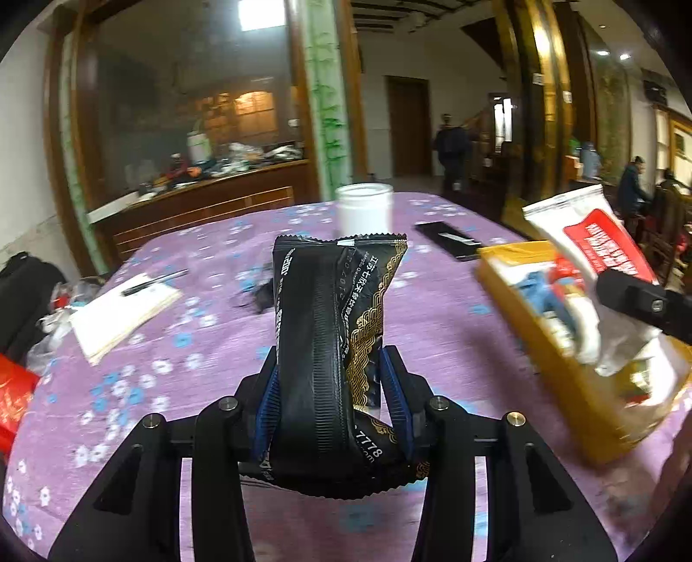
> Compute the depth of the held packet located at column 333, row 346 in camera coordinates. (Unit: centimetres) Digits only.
8.9
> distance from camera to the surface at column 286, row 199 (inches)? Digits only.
47.5
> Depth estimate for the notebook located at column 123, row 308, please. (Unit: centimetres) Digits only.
34.5
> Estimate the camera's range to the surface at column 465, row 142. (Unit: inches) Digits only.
101.7
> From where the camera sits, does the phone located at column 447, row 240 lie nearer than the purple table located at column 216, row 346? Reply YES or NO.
NO
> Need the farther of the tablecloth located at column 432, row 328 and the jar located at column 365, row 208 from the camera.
jar
